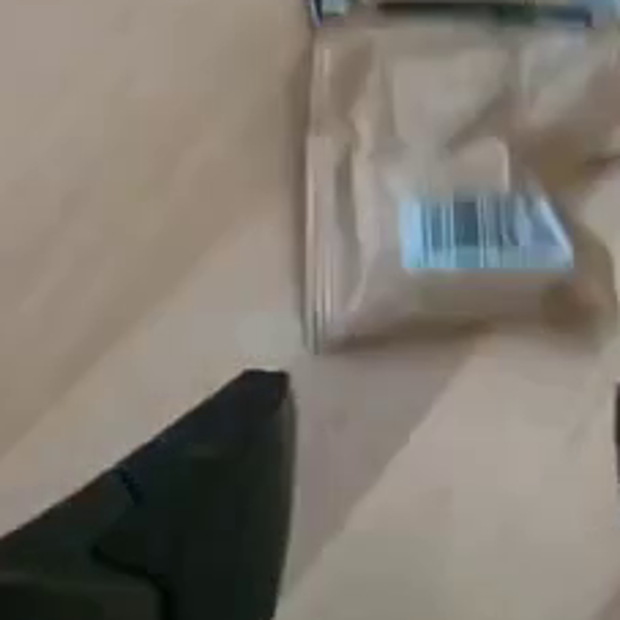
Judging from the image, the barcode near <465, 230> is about 2.9 cm long.
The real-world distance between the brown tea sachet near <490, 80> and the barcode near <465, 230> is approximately 3.8 cm.
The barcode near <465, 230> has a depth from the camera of 15.0 cm.
